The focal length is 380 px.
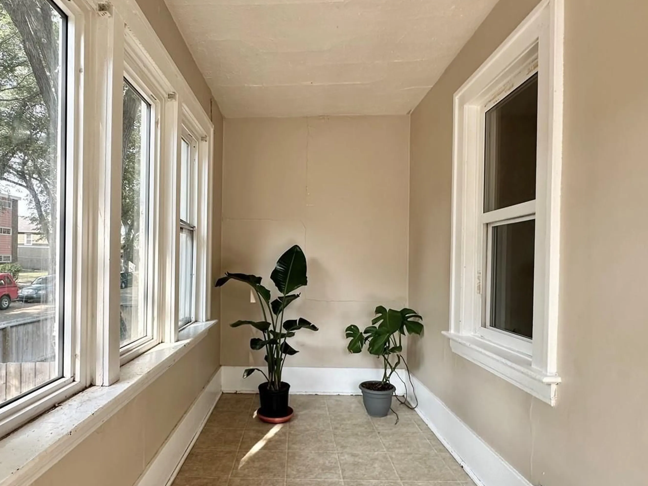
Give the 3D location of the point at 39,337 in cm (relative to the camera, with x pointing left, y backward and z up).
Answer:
(92, -108, -30)

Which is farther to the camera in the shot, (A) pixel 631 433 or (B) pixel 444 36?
(B) pixel 444 36

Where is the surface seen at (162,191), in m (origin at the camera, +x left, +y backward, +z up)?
(0.92, -2.05, 0.28)

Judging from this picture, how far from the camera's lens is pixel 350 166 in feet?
11.7

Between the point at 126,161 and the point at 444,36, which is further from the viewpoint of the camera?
the point at 444,36

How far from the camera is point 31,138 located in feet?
3.48

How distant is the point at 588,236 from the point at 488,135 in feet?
4.05

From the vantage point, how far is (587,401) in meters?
1.41

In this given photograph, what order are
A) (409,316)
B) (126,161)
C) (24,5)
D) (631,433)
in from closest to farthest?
(24,5), (631,433), (126,161), (409,316)

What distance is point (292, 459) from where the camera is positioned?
85.8 inches

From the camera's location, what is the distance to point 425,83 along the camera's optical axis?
9.91ft

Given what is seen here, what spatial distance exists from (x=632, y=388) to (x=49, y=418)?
1.76 metres

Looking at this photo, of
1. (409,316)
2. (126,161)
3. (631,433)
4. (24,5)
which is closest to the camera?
(24,5)

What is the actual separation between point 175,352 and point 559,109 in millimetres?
2011

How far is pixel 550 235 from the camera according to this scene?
1.60 m

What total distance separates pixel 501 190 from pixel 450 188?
17.7 inches

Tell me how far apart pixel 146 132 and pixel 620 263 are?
212 centimetres

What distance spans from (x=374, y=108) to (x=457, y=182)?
49.3 inches

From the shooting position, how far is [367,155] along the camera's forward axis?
360 cm

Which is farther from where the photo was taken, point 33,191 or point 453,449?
point 453,449

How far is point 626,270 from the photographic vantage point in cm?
130

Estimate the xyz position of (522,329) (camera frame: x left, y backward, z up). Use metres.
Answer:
(-0.97, -1.99, -0.44)

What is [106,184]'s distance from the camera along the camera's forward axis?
4.33 feet
